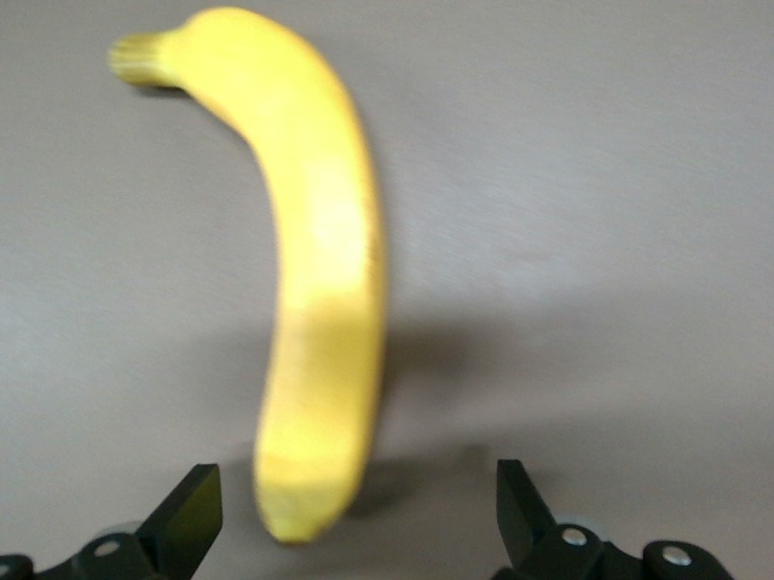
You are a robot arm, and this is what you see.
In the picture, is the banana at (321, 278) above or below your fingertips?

The banana at (321, 278) appears above the fingertips in the picture.

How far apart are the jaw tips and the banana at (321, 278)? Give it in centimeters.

Close to 7.1 centimeters.

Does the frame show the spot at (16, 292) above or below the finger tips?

In the frame, the spot at (16, 292) is above the finger tips.

